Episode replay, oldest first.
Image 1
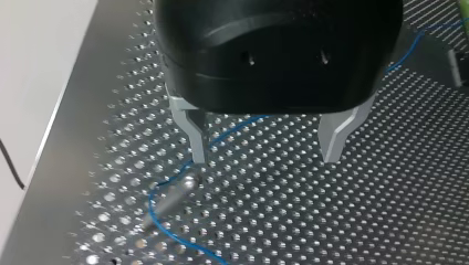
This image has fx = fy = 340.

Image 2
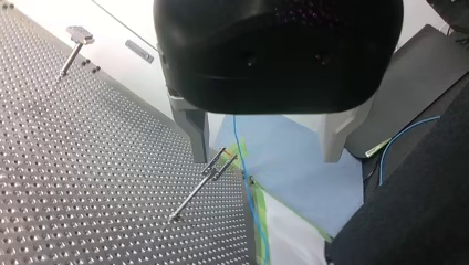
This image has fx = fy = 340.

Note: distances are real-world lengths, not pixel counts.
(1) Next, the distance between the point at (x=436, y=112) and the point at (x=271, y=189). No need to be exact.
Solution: Best guess: 736 mm.
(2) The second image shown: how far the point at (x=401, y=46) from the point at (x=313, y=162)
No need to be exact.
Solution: Around 685 mm, point to point.
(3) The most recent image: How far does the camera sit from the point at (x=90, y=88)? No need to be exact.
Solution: 780 mm.
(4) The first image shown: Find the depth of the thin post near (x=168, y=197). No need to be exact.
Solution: About 246 mm from the camera.
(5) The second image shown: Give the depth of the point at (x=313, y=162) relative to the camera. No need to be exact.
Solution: Maybe 1350 mm.
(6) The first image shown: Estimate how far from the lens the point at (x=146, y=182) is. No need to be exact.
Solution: 356 mm, roughly.
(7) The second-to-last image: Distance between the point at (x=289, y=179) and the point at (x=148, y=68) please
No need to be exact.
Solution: I get 225 mm.
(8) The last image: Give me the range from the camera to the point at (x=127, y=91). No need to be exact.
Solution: Its depth is about 914 mm.
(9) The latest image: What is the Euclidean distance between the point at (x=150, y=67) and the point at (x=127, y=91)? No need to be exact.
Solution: The distance is about 451 mm.
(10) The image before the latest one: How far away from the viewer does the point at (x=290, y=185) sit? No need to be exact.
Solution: About 433 mm.
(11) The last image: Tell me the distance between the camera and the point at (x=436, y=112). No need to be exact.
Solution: Roughly 1326 mm.
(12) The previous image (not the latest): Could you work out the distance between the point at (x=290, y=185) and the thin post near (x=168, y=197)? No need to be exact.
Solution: It comes to 222 mm.
